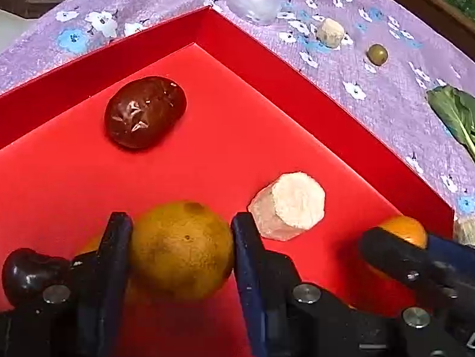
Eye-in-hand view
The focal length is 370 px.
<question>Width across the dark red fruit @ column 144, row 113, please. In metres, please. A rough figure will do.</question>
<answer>0.05 m</answer>
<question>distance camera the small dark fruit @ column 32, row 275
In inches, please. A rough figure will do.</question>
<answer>4 in</answer>
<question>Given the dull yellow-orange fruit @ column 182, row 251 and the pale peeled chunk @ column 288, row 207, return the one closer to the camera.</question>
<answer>the dull yellow-orange fruit</answer>
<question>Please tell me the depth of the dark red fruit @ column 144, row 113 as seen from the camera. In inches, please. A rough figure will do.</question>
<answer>7 in</answer>
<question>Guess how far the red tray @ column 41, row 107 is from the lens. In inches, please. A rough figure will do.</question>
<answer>7 in</answer>
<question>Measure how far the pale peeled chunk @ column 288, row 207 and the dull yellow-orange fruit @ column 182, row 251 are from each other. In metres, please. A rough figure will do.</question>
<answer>0.09 m</answer>
